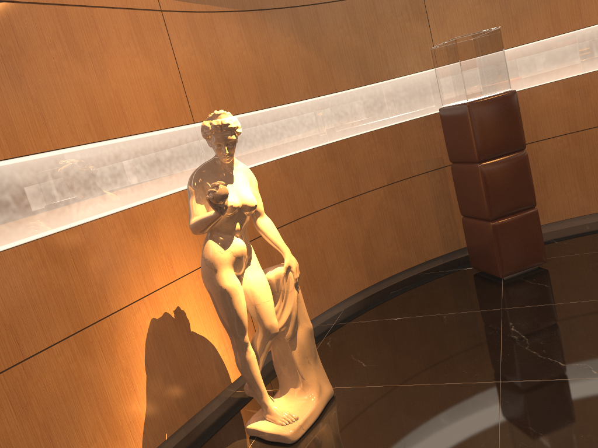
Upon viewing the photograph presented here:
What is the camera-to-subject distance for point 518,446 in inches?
93.3

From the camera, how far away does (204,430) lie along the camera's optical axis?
3.22 metres

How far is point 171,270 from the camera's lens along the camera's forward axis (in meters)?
3.20

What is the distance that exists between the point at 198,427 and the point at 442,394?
1.52 metres

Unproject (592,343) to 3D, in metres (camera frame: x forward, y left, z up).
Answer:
(3.04, -1.72, -0.70)

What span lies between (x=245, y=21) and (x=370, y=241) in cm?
215

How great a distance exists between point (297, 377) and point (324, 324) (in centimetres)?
133

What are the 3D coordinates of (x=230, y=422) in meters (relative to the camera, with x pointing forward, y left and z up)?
(3.23, 0.42, -1.24)

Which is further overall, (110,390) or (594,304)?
(594,304)

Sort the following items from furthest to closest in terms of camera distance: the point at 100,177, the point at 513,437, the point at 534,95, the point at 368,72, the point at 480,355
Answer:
the point at 534,95
the point at 368,72
the point at 480,355
the point at 100,177
the point at 513,437

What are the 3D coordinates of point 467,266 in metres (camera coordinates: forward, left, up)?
(4.86, -1.58, -0.40)

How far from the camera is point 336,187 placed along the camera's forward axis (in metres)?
4.50

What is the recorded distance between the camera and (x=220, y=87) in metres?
3.74

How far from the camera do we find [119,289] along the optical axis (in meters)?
2.88

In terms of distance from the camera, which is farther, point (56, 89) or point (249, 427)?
point (249, 427)

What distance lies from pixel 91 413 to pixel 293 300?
47.6 inches

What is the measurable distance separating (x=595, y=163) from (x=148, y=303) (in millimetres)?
4359

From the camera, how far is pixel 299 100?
427 centimetres

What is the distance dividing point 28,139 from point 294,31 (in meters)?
2.42

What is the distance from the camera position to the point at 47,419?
247cm

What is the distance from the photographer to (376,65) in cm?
465

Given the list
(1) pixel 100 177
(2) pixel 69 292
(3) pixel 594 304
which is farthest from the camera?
(3) pixel 594 304

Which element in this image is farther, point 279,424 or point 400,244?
point 400,244
